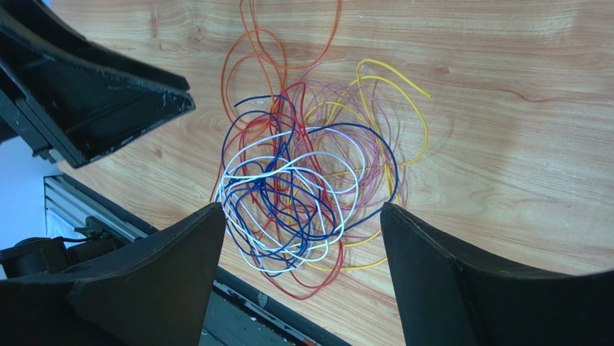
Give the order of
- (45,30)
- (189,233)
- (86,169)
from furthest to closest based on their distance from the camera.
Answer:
(86,169), (45,30), (189,233)

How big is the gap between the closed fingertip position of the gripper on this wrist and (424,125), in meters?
0.116

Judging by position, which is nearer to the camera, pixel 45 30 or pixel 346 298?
pixel 45 30

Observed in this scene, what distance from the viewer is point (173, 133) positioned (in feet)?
1.351

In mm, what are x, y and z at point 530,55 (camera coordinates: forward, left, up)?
(198, -147, 75)

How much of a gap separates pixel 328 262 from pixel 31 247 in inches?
16.04

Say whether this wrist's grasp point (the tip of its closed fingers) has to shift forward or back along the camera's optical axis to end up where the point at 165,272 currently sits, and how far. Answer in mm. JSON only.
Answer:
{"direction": "back", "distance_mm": 63}

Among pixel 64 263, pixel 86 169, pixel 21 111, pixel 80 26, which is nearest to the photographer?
pixel 21 111

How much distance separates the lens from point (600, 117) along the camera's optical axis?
0.185 metres

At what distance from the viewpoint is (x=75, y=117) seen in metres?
0.191

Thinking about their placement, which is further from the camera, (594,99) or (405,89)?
(405,89)

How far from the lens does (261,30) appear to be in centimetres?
31.1

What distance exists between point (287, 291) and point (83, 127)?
24.5 cm

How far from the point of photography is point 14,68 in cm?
16.6

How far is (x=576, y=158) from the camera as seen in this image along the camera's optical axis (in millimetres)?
193

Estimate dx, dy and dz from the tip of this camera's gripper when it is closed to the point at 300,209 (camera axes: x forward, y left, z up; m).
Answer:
(0.163, 0.002, -0.021)

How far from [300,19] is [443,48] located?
0.431 ft

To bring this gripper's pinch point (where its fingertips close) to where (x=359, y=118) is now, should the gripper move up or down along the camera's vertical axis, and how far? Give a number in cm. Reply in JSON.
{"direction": "up", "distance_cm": 6.3}

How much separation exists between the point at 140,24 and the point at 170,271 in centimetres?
44.3

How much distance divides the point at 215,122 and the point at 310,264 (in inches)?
7.69

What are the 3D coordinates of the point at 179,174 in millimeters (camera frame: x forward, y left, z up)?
(415, 165, -4)

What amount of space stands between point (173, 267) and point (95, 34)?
0.552 metres

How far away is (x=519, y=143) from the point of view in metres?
0.207

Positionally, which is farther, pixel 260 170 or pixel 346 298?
pixel 260 170

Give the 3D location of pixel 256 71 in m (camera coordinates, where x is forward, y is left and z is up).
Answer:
(0.322, 0.049, 0.104)

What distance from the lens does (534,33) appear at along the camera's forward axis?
0.196m

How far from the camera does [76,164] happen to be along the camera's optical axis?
19.4 centimetres
